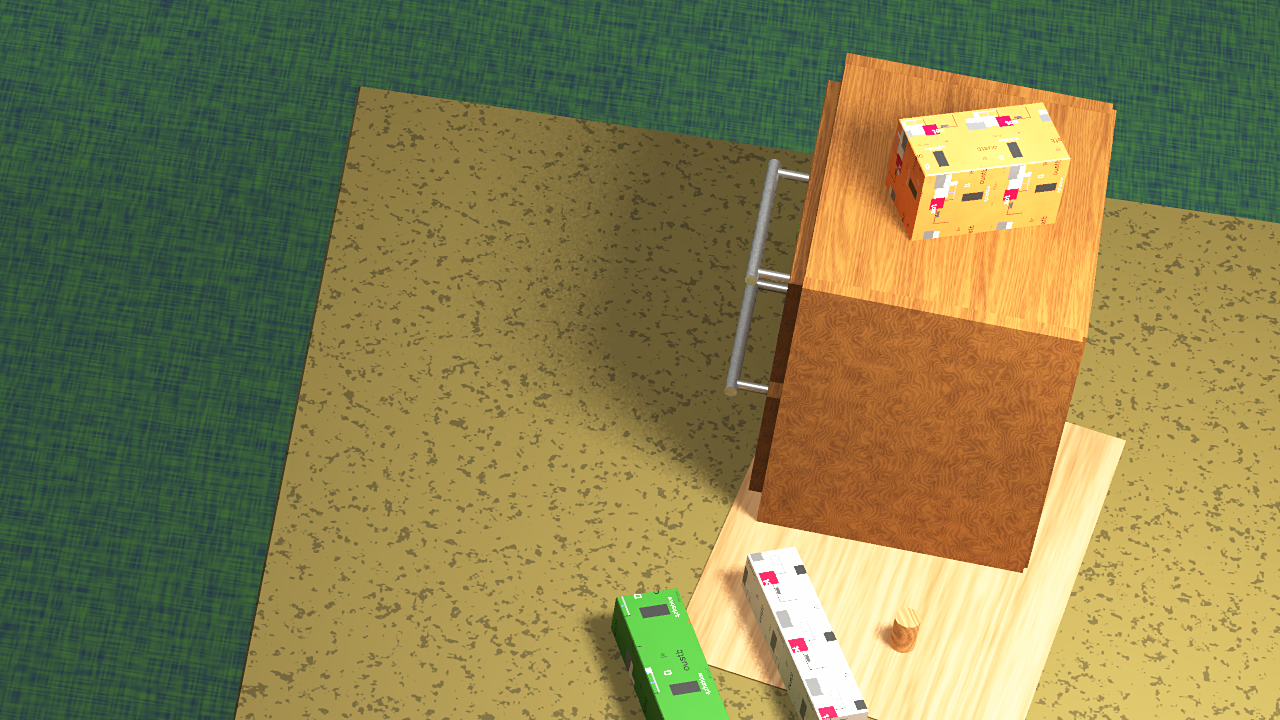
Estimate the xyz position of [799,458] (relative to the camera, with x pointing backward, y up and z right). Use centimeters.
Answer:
(-402.2, -8.1, 13.0)

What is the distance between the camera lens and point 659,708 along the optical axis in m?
3.879

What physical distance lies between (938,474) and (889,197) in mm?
232

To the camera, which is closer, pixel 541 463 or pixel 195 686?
pixel 541 463

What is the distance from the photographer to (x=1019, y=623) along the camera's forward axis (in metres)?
4.036

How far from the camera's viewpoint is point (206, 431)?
16.899 ft

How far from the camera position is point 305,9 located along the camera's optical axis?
5628 millimetres

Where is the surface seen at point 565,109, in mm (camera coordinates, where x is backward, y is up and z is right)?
(-5562, 283, -84)

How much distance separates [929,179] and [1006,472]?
0.872ft

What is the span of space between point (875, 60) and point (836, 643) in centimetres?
49.8

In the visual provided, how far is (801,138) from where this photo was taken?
557.4 centimetres

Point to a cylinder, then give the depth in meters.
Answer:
(905, 630), 3.979 meters

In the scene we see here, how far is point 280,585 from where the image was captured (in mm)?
3974

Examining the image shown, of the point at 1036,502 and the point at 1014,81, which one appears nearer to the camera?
the point at 1036,502

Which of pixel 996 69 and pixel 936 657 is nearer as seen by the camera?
pixel 936 657

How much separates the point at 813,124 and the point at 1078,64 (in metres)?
0.345

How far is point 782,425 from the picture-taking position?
157.41 inches

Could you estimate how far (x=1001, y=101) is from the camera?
406.9 centimetres
